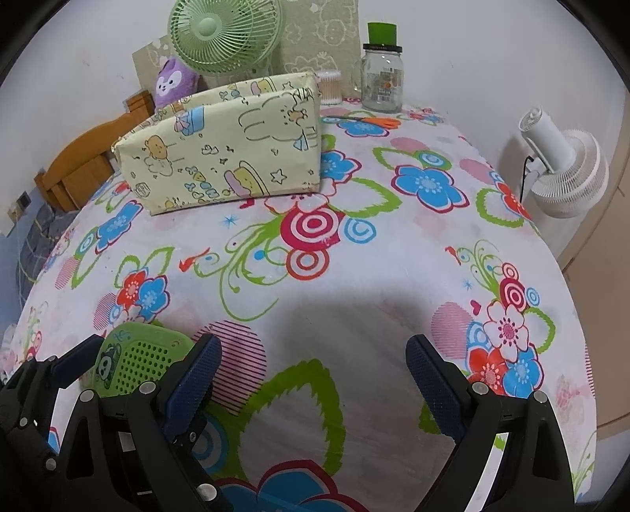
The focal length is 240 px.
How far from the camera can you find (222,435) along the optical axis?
102 mm

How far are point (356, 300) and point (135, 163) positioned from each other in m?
0.232

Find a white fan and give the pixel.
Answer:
(559, 169)

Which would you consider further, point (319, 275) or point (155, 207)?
point (155, 207)

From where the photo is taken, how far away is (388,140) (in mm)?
287

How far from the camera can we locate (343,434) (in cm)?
10.0

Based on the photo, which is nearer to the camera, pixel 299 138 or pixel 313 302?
pixel 313 302

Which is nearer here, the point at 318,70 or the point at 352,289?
the point at 352,289

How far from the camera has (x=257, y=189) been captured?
0.682 feet

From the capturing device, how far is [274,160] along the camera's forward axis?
0.606 feet

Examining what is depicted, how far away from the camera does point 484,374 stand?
10.6 centimetres

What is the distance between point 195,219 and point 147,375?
15.5 cm

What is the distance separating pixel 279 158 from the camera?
18.4 centimetres

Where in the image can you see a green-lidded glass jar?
(382, 79)

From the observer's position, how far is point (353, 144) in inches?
11.05

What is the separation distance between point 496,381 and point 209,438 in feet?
0.548

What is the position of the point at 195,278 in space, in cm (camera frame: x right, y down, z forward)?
(-8.9, 0.7, 16.8)

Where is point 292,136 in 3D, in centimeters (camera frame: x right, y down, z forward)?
(-1.6, -10.4, 16.8)

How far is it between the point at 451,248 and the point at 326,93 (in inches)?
17.27
